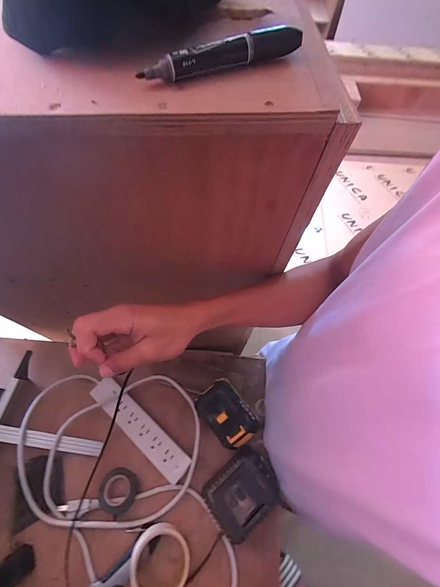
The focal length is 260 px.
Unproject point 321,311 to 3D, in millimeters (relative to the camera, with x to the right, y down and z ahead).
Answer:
(129, 22, 345)

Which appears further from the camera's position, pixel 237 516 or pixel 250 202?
pixel 237 516

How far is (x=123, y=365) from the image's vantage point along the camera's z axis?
29.2 cm

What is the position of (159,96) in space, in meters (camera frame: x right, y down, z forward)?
(-0.045, -0.147, 0.186)

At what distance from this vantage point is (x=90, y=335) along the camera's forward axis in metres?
0.255

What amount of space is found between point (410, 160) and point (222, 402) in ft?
8.536

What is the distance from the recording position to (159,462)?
49.1cm

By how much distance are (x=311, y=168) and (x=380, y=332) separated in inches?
6.02

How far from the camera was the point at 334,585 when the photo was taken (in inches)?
41.02

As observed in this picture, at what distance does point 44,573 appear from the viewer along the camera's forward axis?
1.437 ft

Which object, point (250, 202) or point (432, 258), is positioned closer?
point (432, 258)

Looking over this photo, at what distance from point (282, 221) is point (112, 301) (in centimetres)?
33.2

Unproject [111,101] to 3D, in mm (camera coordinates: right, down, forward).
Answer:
(-81, -142, 184)

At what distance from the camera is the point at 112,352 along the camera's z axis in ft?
1.058

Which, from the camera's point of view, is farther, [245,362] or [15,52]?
[245,362]

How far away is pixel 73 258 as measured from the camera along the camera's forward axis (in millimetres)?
356

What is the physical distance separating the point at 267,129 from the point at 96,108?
127mm

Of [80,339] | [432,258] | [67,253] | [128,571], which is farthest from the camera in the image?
[128,571]

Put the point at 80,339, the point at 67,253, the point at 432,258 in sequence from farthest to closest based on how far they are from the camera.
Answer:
the point at 67,253
the point at 80,339
the point at 432,258

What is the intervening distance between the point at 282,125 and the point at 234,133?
0.120ft

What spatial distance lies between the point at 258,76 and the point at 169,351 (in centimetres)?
27.3

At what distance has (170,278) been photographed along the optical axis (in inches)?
16.17

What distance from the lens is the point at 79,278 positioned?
0.400 metres
